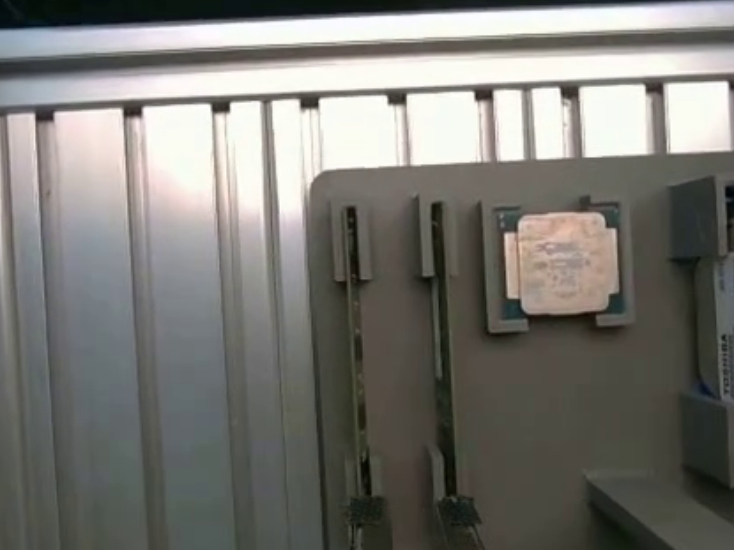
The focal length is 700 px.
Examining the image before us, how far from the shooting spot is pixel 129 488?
312 millimetres

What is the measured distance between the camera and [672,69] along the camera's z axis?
0.324 m

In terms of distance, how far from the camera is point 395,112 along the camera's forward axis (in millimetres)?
322

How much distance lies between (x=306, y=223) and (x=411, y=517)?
139 millimetres

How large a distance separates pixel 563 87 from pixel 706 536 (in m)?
0.198

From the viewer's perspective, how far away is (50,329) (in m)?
0.313

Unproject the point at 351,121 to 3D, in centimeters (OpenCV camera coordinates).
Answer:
(-0.7, -7.0, 31.9)

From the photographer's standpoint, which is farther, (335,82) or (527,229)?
(335,82)

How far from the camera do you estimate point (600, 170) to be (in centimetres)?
31.5

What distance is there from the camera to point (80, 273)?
313mm

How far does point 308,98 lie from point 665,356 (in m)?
0.200

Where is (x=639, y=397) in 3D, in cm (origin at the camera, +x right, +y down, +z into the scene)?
(12.3, 5.5, 31.4)

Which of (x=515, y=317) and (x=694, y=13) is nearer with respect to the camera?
(x=515, y=317)

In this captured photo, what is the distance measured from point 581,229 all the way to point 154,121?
195mm

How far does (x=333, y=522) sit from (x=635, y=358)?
0.155 m

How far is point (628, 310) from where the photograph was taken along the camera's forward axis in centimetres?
30.2

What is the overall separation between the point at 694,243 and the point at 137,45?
0.853 ft

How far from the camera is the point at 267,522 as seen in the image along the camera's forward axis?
0.314m

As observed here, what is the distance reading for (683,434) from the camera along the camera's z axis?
31.3 centimetres

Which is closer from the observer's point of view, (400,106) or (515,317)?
(515,317)

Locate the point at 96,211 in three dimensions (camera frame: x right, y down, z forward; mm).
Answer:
(-123, -29, 314)
